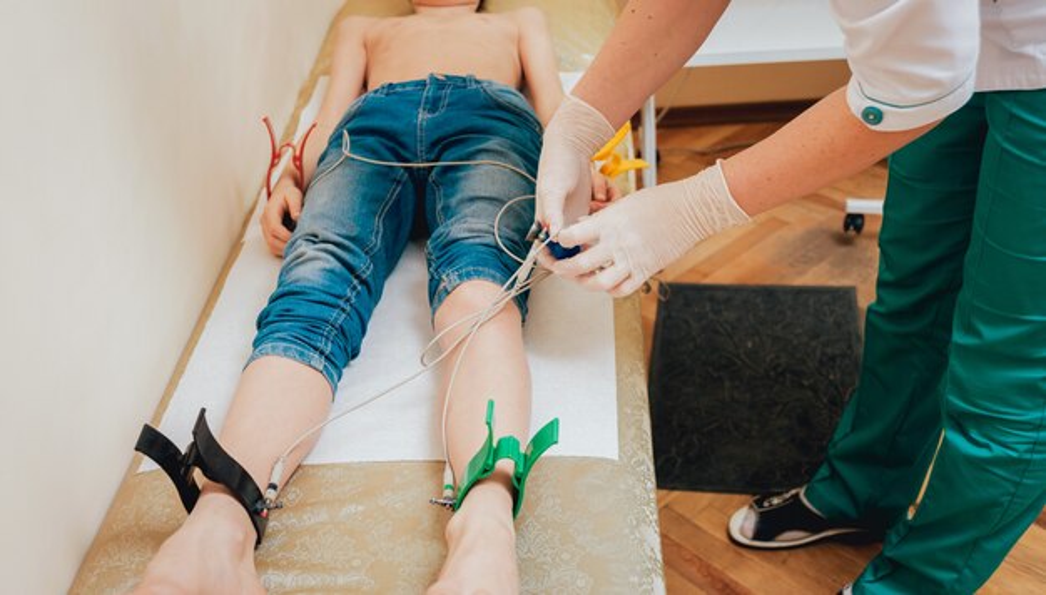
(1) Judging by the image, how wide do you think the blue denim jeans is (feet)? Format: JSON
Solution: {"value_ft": 0.9}
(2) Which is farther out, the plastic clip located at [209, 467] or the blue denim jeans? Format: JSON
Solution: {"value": "blue denim jeans"}
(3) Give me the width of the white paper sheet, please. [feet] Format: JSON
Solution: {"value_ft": 1.4}
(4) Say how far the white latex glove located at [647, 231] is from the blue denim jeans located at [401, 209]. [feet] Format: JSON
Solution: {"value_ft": 1.1}
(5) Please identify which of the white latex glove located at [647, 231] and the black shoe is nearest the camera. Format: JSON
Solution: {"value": "white latex glove"}
